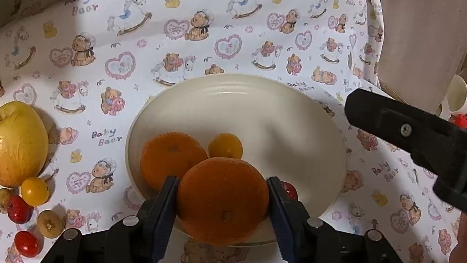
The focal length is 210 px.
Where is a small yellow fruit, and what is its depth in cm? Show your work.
Pixel: (226, 145)
Edge pixels: (208, 144), (242, 146)
Apparent size = sqrt((242 - 208)^2 + (146 - 144)^2) = 34 px
Real size: about 2.7 cm
Distance from the camera = focal length * real size / apparent size = 210 * 2.7 / 34 = 16.7 cm
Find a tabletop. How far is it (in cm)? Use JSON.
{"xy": [222, 33], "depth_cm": 23.8}
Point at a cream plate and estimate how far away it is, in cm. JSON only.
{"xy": [256, 102], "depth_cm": 24.1}
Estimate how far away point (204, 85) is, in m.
0.242
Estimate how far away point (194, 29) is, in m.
0.222
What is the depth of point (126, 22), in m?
0.181
